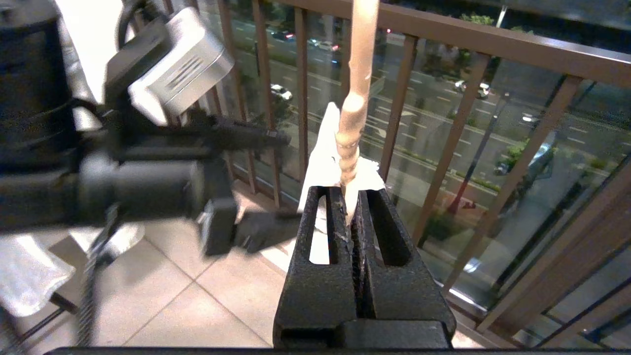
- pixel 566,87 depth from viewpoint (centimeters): 47.2
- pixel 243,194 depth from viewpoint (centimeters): 134.1
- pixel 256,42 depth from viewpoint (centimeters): 83.2
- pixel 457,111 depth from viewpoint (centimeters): 61.0
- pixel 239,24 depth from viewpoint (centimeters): 82.6
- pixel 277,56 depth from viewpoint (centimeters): 82.1
